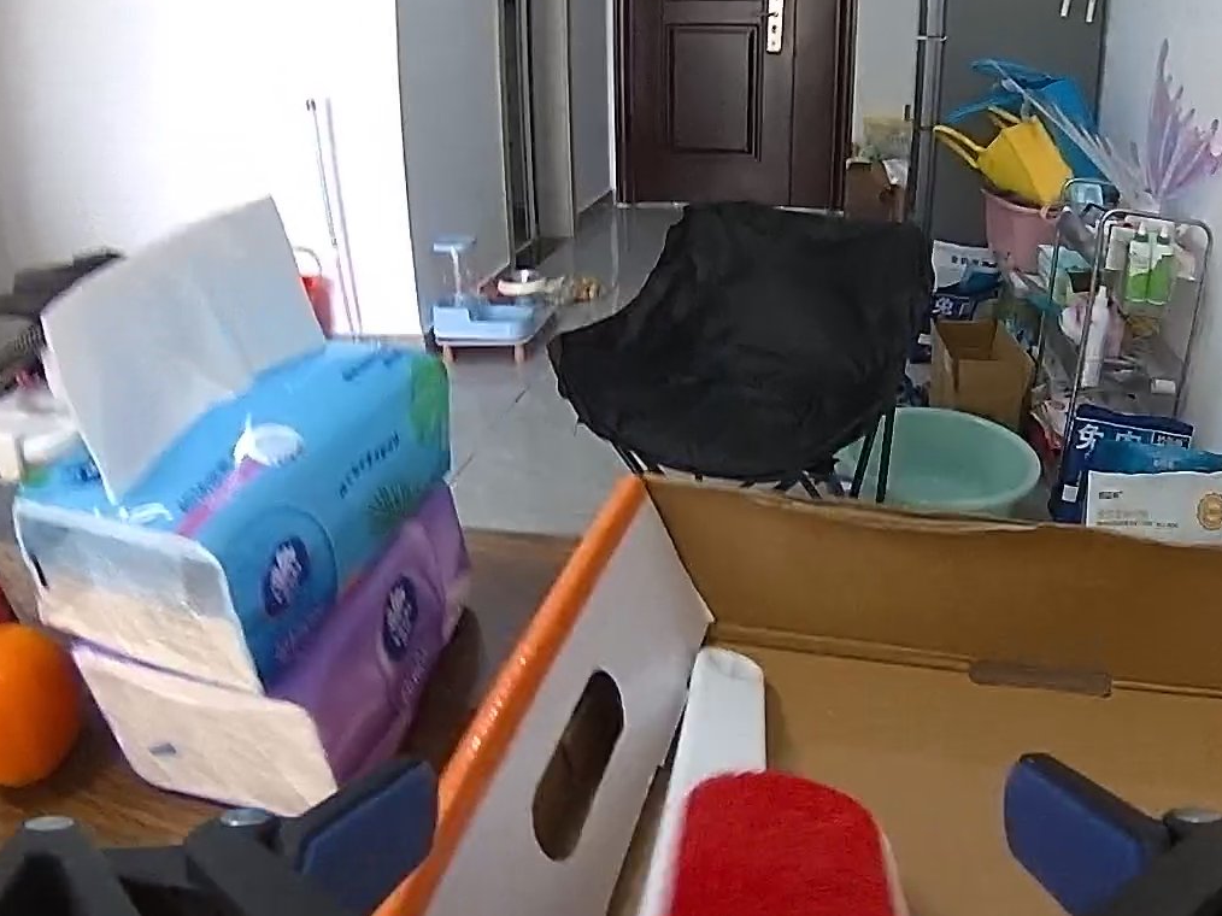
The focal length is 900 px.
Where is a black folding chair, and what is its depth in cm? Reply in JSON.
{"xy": [752, 341], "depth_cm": 154.5}
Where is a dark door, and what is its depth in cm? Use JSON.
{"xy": [733, 1], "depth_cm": 384.0}
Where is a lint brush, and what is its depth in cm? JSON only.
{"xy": [783, 896], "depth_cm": 17.3}
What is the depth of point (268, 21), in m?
2.063
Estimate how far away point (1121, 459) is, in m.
1.578
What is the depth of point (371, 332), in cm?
260.1
